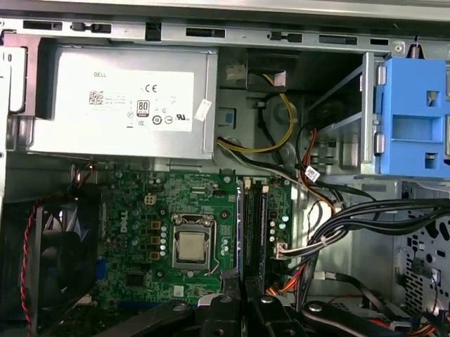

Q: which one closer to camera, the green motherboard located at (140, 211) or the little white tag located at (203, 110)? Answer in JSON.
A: {"value": "little white tag"}
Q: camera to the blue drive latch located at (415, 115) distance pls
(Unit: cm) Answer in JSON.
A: {"value_cm": 18.7}
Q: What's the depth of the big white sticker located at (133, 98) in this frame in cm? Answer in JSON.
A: {"value_cm": 19.9}
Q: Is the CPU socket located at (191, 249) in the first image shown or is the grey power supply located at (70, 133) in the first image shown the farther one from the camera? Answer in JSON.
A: {"value": "CPU socket"}
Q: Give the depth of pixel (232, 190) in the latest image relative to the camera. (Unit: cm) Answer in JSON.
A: {"value_cm": 33.8}
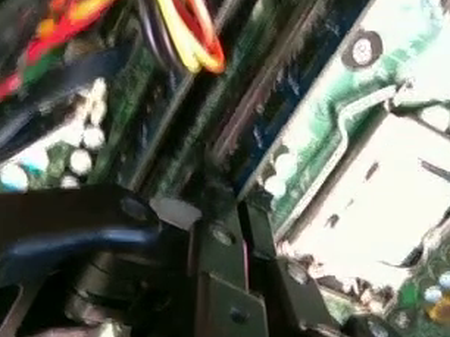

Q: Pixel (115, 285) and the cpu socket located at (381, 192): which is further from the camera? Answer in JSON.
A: {"value": "cpu socket located at (381, 192)"}
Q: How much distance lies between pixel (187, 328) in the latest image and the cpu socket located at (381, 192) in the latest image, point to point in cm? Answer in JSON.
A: {"value_cm": 11.1}
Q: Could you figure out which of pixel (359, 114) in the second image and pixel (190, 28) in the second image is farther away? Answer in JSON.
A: {"value": "pixel (359, 114) in the second image"}
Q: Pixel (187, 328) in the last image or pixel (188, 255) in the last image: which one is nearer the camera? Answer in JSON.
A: {"value": "pixel (187, 328) in the last image"}
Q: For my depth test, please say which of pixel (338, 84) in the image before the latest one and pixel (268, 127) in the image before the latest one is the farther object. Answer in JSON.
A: {"value": "pixel (268, 127) in the image before the latest one"}
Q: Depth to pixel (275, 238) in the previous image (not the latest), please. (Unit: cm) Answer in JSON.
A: {"value_cm": 33.0}
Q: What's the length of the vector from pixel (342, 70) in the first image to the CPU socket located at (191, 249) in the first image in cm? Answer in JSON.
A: {"value_cm": 24.5}
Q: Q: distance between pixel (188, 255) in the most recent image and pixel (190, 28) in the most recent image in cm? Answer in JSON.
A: {"value_cm": 4.3}
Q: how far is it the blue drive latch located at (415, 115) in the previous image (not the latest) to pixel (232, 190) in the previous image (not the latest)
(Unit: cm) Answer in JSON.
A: {"value_cm": 20.1}
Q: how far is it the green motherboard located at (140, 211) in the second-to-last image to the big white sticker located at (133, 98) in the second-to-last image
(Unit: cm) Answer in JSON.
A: {"value_cm": 17.4}
